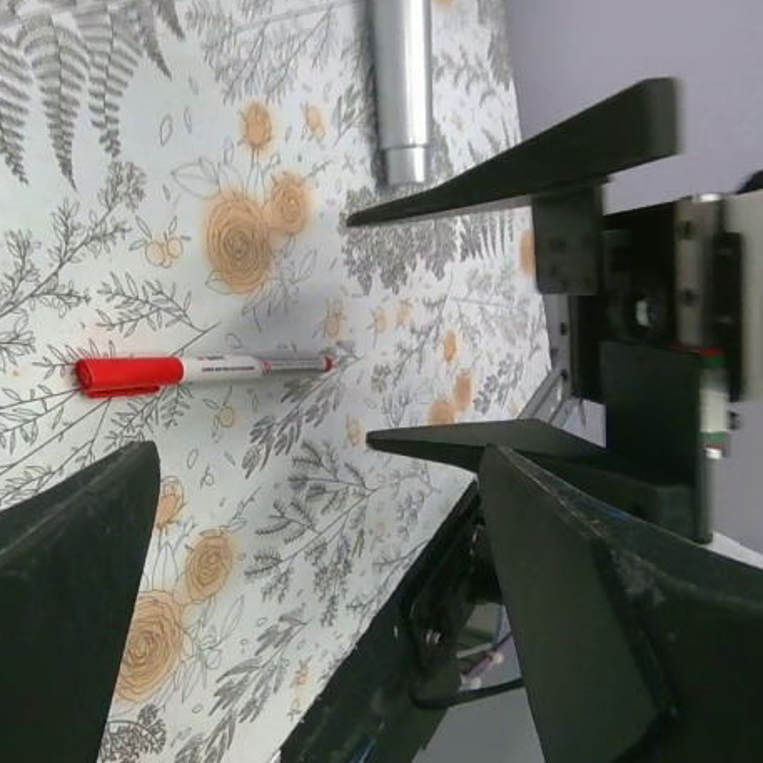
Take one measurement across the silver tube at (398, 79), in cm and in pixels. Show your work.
True size ≈ 2.9 cm
Edges: (376, 80), (429, 78)
Apparent size = sqrt((429 - 376)^2 + (80 - 78)^2) = 53 px
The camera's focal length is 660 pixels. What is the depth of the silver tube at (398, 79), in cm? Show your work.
Depth = focal length * true size / apparent size = 660 * 2.9 / 53 = 36.1 cm
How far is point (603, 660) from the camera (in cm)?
8.7
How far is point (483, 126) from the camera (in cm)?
49.8
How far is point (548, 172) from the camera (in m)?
0.208
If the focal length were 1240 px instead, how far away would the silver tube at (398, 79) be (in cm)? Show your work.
Depth = focal length * true size / apparent size = 1240 * 2.9 / 53 = 67.8 cm
